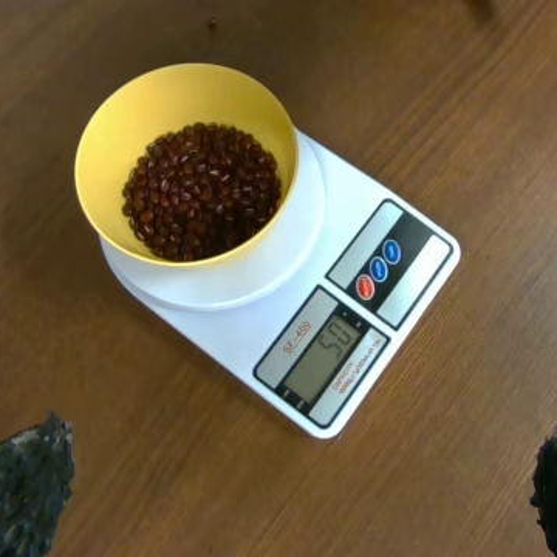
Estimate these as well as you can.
What is the forward (approach-axis) distance from the jaw tips to the white scale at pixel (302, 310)?
=> around 197 millimetres
What is the projected distance from the fingertips to the yellow bowl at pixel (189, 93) along the approach direction?
=> around 246 millimetres
Report the horizontal and vertical correction that brings the gripper in line with the yellow bowl.
=> 73 millimetres to the left, 40 millimetres up
how much further forward from the gripper tips to the display
=> around 186 millimetres
How far apart sideways are the gripper tips and the display, and in what direction?
=> 13 millimetres to the right
Relative to my fingertips, how far to the side is the white scale?
=> 6 millimetres to the left
